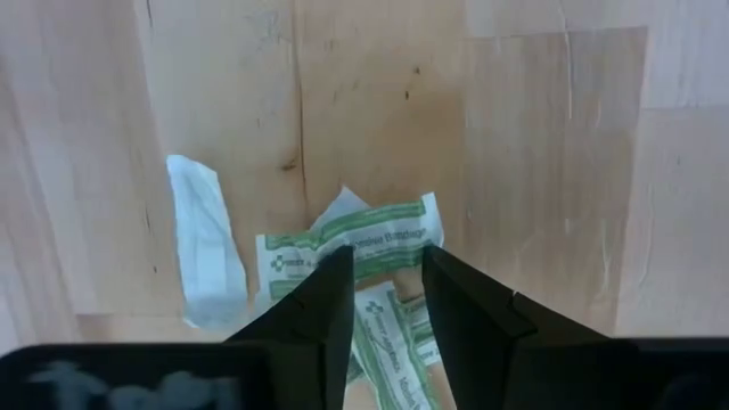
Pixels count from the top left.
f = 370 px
Question: Where would the white packet at pixel (x=206, y=244) land, bottom or top, once the image is given a quarter-turn clockwise?
Answer: top

Question: If I'm looking into the lens and want the green-and-white packets at pixel (x=354, y=238) moved next to the white packet at pixel (x=206, y=244), do I move it to my right or left?
Answer: right

